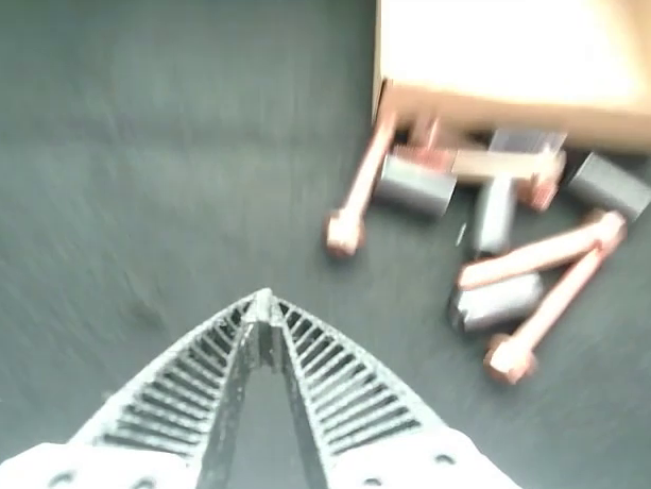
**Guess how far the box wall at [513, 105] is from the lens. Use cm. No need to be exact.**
24

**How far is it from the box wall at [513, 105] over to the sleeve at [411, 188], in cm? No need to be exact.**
6

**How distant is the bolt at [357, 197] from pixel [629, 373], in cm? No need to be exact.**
15

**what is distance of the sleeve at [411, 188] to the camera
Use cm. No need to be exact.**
24

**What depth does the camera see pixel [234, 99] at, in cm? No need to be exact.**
26

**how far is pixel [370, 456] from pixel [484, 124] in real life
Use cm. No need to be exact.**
21

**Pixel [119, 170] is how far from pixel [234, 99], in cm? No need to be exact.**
7

